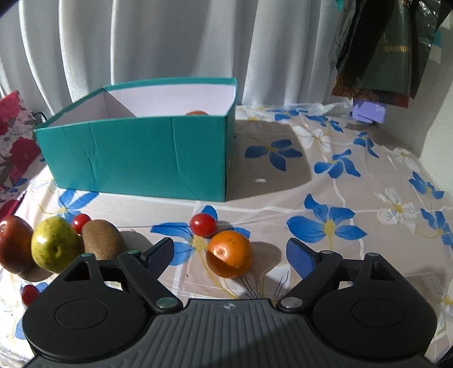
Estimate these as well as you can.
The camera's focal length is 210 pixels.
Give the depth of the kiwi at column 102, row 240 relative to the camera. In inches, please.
The kiwi at column 102, row 240 sits about 6.6in away.

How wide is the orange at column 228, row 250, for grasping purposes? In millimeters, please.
38mm, roughly.

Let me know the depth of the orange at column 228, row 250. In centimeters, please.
I'd estimate 16.1cm.

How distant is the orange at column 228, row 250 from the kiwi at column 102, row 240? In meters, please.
0.116m

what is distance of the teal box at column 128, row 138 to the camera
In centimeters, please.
20.5cm, roughly.

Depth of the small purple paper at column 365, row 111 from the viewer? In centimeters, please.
Depth: 35.6cm.

